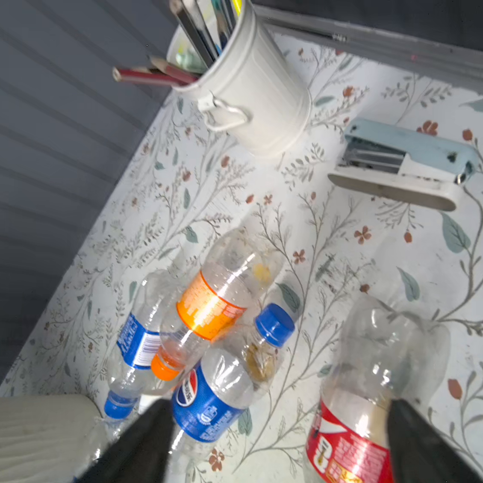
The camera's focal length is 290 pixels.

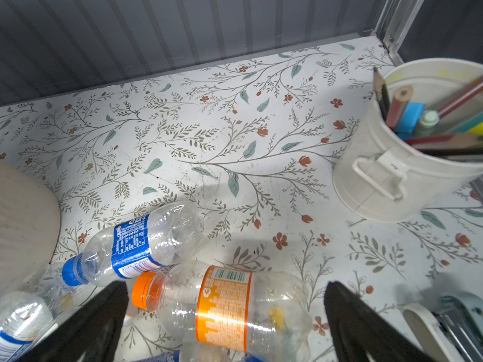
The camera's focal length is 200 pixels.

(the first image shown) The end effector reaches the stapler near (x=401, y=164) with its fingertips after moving 3.6 in to the right, 1.8 in up and 6.0 in forward.
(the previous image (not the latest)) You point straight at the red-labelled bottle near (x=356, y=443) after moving 1.6 in to the right and 2.7 in down.
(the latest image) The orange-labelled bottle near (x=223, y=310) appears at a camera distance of 6.2 in.
